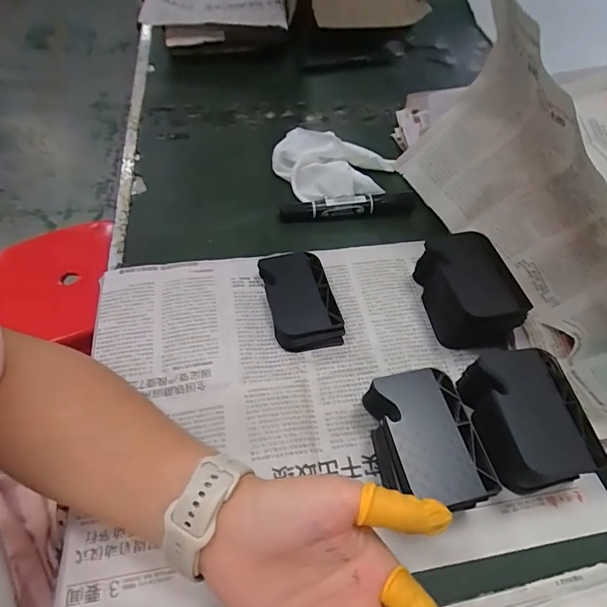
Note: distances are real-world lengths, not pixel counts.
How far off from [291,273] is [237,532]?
0.707 ft

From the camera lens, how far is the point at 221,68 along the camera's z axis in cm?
56.4

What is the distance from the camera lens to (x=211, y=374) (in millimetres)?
329

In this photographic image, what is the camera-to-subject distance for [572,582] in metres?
0.26

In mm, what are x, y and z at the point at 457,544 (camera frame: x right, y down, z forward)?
(99, 156, 273)

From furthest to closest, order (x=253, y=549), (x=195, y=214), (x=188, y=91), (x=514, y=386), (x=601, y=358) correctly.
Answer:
(x=188, y=91) > (x=195, y=214) > (x=601, y=358) > (x=514, y=386) > (x=253, y=549)

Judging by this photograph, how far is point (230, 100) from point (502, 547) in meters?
0.52

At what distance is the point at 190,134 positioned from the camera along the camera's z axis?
1.578 ft

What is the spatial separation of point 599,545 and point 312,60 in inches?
23.56

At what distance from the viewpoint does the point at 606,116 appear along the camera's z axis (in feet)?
1.46

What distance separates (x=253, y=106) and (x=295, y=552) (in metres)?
0.49

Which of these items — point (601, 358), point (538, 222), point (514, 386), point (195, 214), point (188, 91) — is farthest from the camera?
point (188, 91)

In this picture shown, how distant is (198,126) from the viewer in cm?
50.8

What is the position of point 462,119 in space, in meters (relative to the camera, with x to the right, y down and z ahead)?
(0.165, -0.190, 0.438)

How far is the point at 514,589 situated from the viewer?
0.26 meters

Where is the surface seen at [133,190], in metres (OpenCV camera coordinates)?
(-0.174, -0.116, 0.434)

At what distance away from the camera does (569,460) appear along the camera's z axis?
10.07 inches

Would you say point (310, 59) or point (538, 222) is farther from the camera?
point (310, 59)

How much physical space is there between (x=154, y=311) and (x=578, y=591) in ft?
1.17

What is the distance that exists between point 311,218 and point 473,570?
12.39 inches

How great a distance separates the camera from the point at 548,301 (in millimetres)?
366

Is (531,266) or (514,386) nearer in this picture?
(514,386)

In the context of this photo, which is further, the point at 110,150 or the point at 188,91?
the point at 110,150
